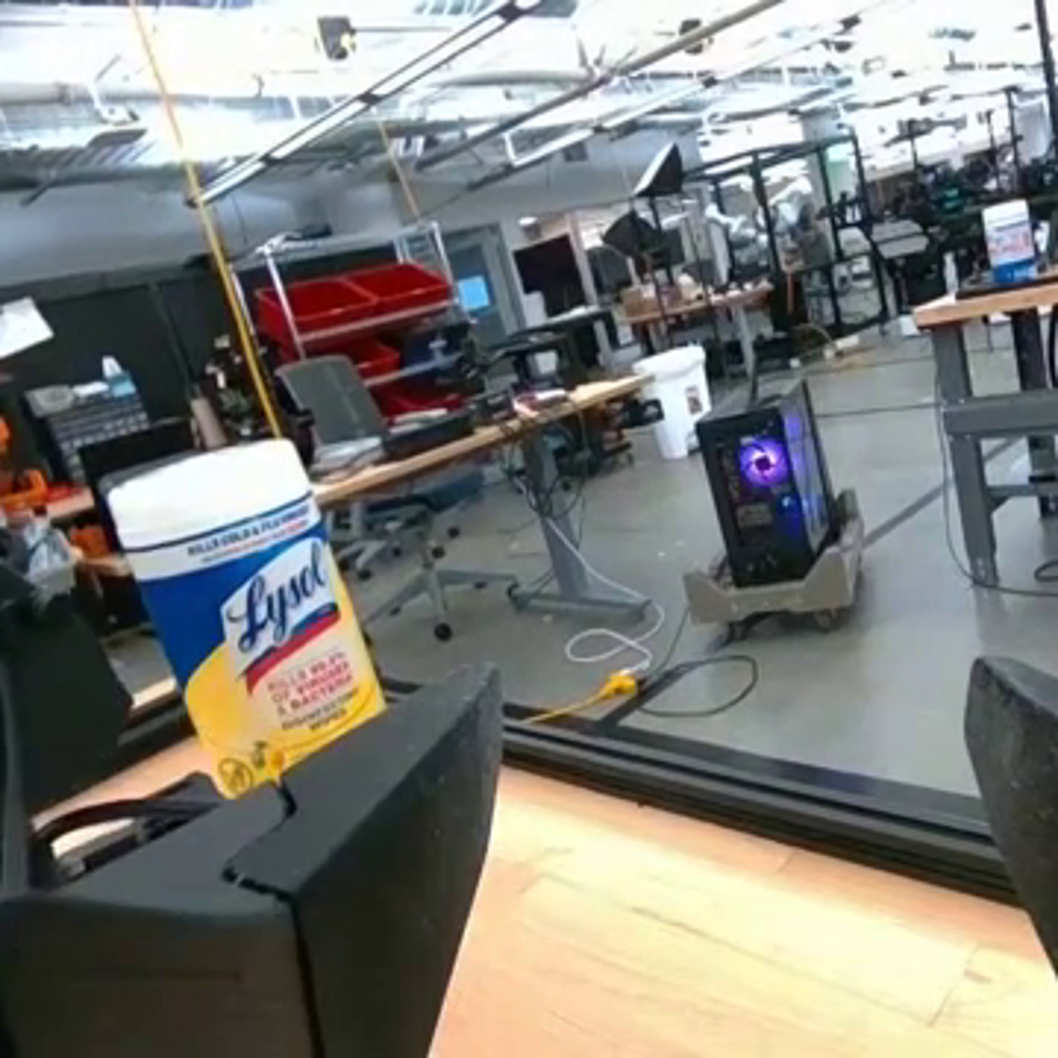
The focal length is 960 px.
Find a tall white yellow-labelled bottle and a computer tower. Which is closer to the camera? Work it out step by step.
Tall white yellow-labelled bottle: at (218, 524), depth: about 50.3 cm
Computer tower: at (768, 474), depth: about 252.3 cm
Comparison: 50.3 < 252.3
Closer to the camera: tall white yellow-labelled bottle
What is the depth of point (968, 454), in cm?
252.0
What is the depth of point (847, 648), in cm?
246.1
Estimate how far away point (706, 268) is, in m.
4.706
